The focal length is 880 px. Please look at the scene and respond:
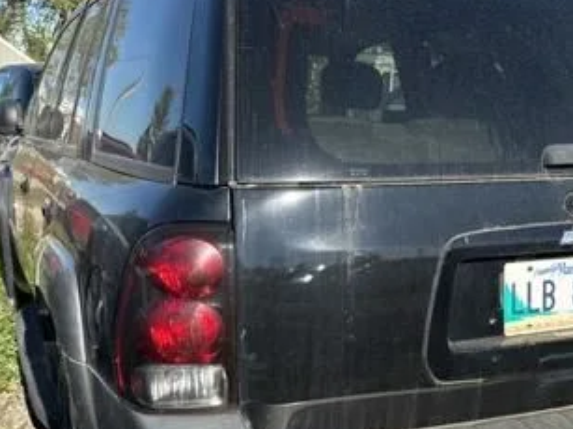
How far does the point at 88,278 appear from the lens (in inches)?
87.7

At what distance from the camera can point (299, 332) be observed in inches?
74.8

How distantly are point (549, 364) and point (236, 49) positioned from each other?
1.06 metres

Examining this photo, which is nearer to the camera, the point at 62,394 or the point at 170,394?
the point at 170,394

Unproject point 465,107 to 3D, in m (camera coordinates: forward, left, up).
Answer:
(2.14, -0.44, 0.26)

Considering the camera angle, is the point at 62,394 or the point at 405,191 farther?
the point at 62,394

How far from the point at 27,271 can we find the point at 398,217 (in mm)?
2037

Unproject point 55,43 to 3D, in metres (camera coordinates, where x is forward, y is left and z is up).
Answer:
(4.39, 1.08, 0.80)

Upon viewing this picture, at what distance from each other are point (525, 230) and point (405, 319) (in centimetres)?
36

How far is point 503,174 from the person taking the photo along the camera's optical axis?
2056 mm

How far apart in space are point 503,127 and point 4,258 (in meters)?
3.23

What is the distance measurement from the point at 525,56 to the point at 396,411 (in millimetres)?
976

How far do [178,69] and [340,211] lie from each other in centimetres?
56

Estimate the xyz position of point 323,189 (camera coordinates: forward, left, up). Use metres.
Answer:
(1.92, -0.08, 0.05)

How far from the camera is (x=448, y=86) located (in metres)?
2.14

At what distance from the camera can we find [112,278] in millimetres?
2042

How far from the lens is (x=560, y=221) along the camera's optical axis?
6.74ft

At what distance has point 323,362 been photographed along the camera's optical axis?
1.91 metres

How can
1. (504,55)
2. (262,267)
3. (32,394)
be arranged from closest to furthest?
(262,267) → (504,55) → (32,394)

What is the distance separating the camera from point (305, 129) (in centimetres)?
197

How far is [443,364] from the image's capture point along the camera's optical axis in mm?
1999

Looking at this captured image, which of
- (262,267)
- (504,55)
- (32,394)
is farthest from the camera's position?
(32,394)

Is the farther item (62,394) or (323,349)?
(62,394)
